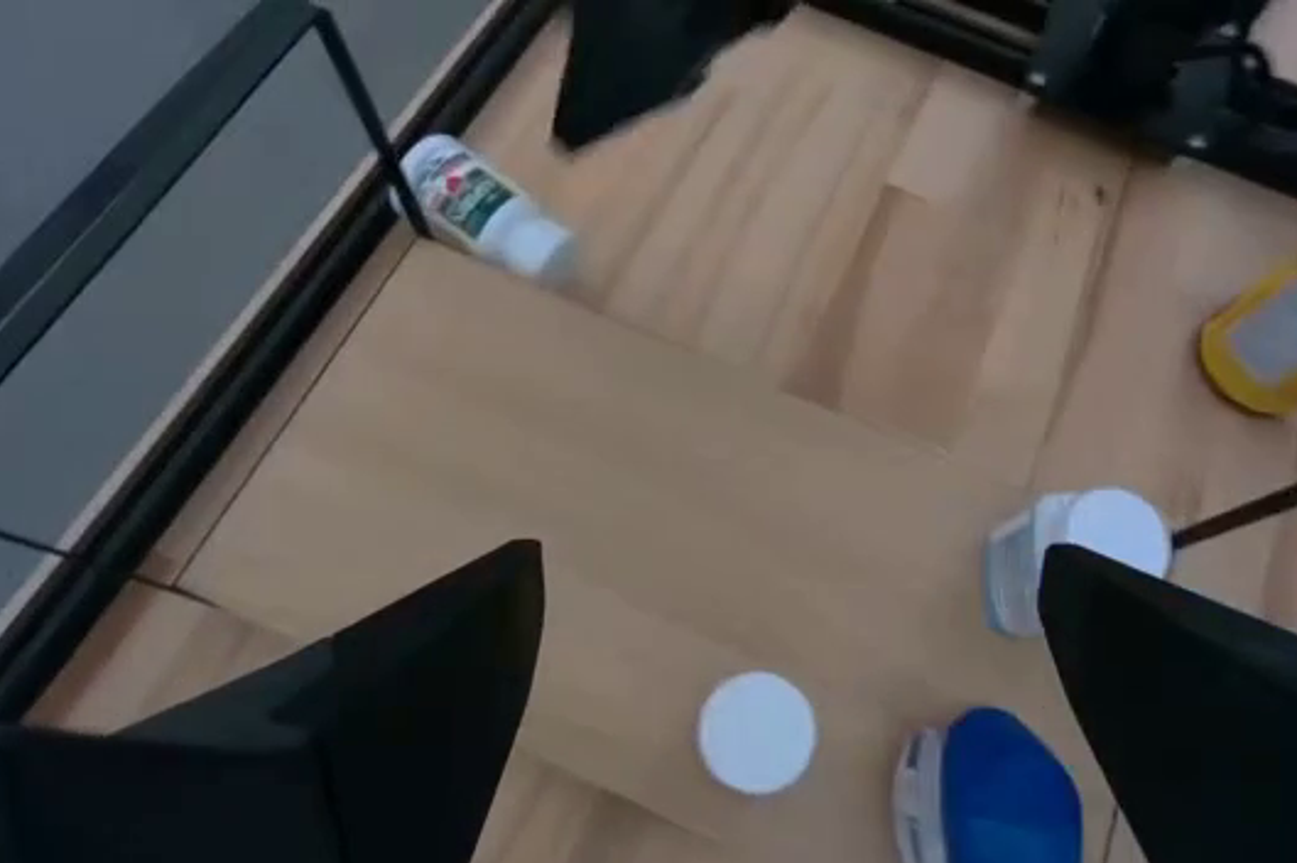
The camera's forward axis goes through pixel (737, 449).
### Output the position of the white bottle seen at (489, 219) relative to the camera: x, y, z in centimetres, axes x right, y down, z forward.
(-12.7, -11.8, 40.8)

